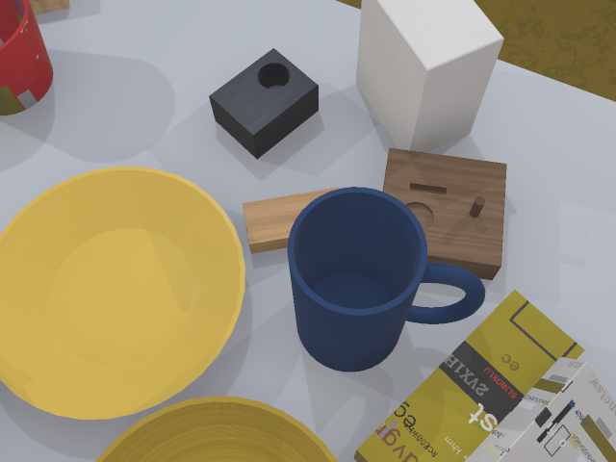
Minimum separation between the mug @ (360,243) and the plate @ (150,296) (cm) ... 3
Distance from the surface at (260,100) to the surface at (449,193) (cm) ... 14
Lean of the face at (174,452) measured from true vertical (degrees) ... 42
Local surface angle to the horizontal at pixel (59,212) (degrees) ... 36
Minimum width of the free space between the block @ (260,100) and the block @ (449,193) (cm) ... 7
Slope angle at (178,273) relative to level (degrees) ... 0
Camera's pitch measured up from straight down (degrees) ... 25
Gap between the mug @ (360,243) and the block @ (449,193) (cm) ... 1
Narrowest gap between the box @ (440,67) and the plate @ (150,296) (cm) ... 13
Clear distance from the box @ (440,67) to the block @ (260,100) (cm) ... 4
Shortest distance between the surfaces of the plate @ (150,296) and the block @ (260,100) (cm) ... 5
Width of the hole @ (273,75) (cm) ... 2
